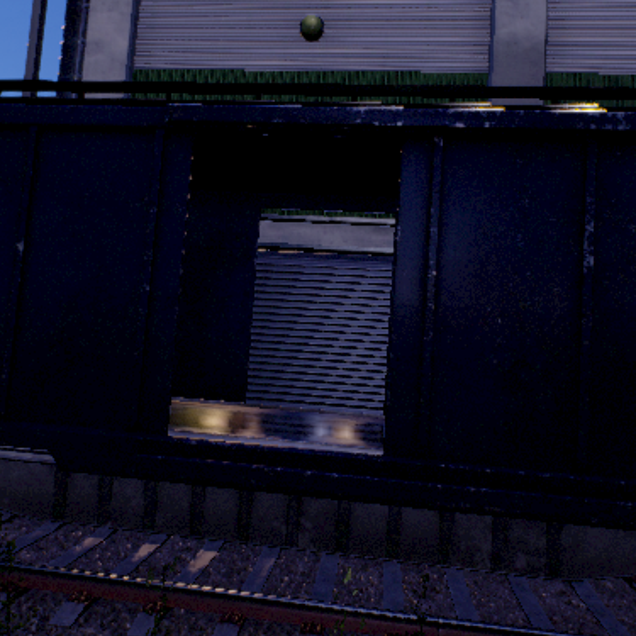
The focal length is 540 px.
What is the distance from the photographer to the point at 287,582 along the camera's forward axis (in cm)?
622

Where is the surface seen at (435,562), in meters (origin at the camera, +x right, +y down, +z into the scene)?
(1.05, 2.17, 4.93)

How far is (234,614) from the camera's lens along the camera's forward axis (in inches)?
205

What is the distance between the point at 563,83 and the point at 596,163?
6220 millimetres

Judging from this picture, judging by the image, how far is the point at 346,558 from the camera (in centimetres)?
699

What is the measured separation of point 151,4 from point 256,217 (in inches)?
243

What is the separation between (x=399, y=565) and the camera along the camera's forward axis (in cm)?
678

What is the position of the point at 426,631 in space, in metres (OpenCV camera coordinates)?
(1.00, 2.86, 5.08)

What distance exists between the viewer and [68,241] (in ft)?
17.5

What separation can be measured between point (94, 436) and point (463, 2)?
32.7ft

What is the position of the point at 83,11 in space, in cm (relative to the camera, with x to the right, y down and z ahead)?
(-521, -686, 1186)

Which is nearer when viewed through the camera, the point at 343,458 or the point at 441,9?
the point at 343,458

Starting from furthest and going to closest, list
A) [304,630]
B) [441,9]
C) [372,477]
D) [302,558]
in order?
[441,9] > [302,558] > [304,630] > [372,477]

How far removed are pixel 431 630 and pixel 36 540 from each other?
192 inches

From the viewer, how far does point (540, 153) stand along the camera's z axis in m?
4.83

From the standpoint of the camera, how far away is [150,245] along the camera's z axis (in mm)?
5180

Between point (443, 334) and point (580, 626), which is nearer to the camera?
point (443, 334)

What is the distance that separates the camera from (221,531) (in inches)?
204

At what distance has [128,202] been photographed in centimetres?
528

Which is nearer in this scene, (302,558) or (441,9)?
(302,558)

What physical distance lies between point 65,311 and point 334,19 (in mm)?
8214

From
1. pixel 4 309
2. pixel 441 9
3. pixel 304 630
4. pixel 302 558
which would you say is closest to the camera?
pixel 304 630

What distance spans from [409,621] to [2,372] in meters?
4.52
